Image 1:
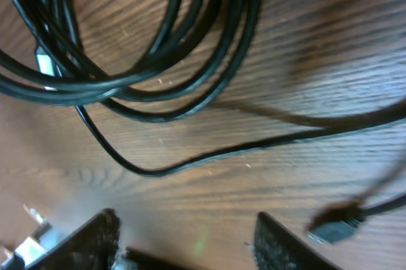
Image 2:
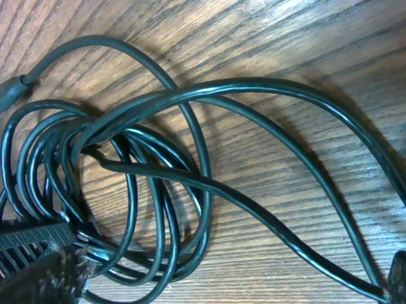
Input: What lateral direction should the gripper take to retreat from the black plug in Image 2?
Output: Right
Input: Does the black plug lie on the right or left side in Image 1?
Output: Right
